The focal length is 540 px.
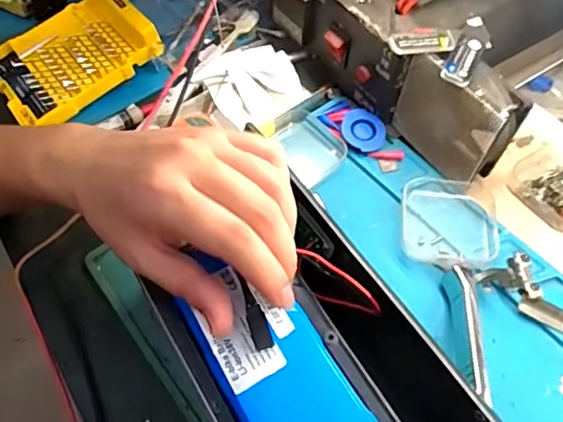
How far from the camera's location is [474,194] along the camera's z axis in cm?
39.1

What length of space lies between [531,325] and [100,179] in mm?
278

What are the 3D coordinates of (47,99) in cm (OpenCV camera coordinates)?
(-19.3, -9.3, 43.3)

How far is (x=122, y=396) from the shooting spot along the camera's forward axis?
32.9 cm

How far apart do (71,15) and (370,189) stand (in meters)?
0.32

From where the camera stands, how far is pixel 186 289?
26.5cm

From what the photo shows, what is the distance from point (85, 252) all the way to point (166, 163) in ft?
0.49

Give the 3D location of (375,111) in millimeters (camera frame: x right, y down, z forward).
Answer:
(75, -80, 432)

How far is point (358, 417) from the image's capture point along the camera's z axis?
0.27 m

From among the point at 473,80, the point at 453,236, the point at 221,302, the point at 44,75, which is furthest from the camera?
the point at 44,75

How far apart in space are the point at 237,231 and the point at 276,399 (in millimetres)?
90

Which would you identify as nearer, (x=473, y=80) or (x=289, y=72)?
(x=473, y=80)

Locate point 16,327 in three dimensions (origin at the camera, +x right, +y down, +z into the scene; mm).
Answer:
(-559, 246, 1116)

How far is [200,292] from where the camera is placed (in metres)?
0.26

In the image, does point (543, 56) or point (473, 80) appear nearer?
point (473, 80)

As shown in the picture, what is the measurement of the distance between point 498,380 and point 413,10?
25.5 cm

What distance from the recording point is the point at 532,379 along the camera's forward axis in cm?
33.8

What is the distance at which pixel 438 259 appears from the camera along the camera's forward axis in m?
0.37

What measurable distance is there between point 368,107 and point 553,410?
0.24 metres

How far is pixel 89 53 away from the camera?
444 mm

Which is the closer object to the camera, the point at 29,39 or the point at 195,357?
the point at 195,357

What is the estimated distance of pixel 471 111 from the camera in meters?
0.36

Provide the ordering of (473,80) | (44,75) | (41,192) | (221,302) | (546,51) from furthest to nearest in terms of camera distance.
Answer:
(546,51) > (44,75) > (473,80) > (41,192) > (221,302)
